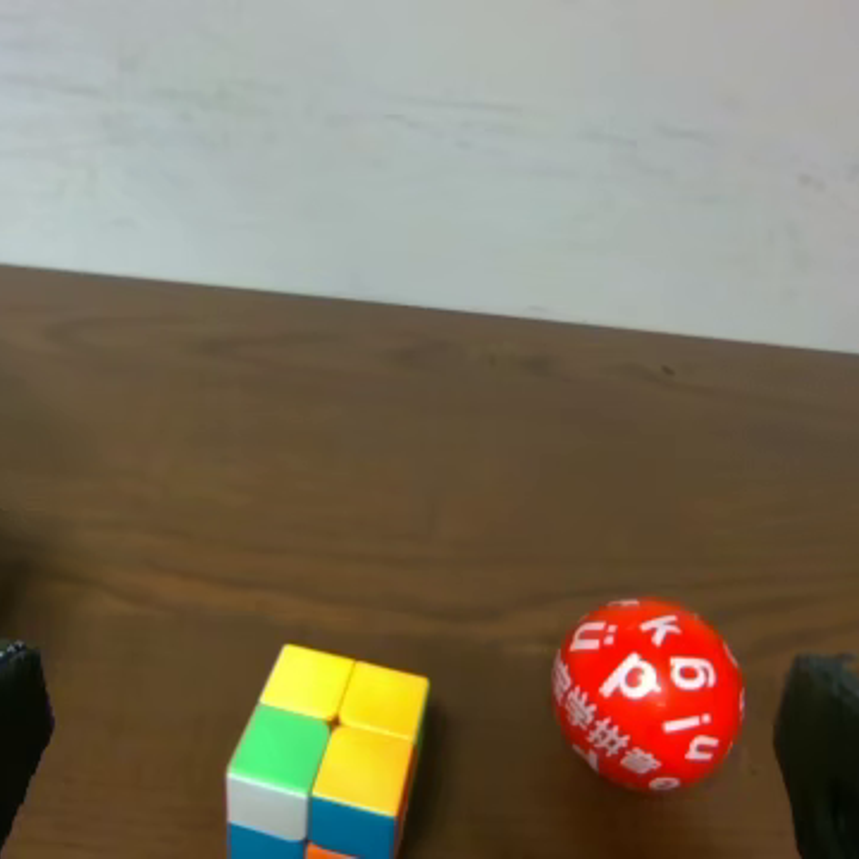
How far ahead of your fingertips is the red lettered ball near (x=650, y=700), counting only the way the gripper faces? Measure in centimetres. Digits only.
11.2
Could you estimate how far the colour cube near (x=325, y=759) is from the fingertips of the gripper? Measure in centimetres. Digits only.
13.6
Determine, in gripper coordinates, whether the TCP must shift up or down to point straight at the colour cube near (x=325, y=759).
down
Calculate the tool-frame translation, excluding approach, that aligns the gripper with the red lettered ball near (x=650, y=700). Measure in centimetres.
right 7.7; down 10.7
